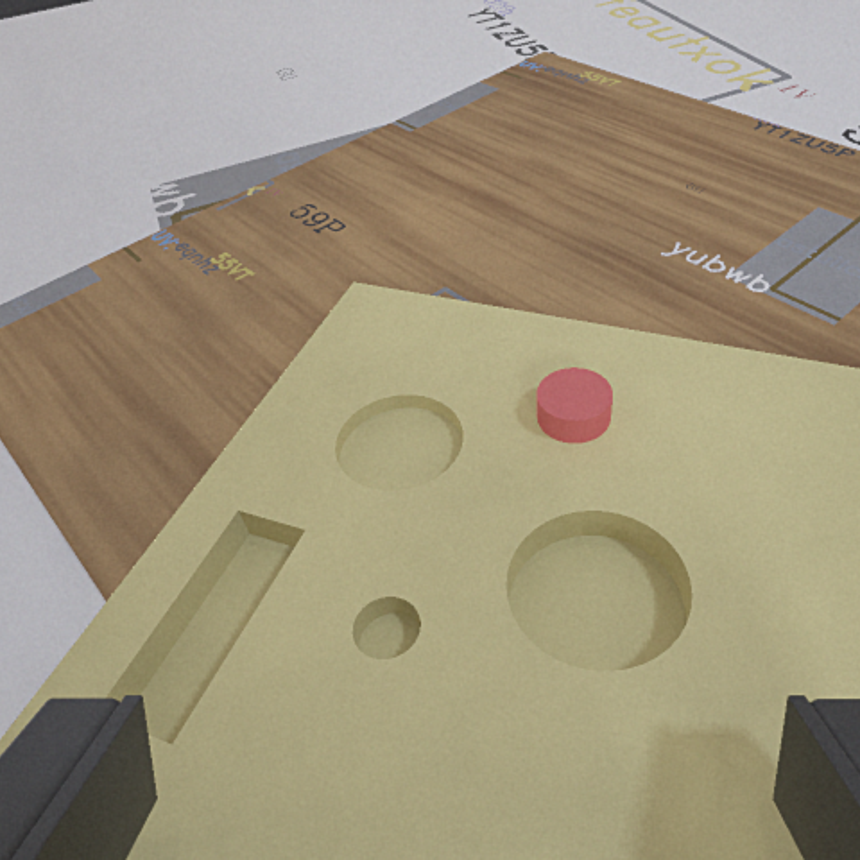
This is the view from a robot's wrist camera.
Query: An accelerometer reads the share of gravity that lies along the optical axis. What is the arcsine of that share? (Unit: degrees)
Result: approximately 46 deg
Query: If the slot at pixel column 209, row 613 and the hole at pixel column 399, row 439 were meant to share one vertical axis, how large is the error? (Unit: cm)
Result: approximately 5.2 cm
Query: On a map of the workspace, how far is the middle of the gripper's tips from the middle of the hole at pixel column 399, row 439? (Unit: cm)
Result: approximately 7.4 cm
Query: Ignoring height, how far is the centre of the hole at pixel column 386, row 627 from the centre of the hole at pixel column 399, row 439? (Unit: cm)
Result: approximately 4.5 cm
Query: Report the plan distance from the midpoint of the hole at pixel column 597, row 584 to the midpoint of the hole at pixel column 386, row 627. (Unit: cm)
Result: approximately 3.9 cm
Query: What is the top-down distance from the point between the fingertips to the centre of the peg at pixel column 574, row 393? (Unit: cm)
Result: approximately 8.0 cm
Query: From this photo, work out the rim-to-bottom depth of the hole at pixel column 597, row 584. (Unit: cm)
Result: approximately 0.8 cm
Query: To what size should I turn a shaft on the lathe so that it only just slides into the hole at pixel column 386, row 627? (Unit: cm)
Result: approximately 1.2 cm
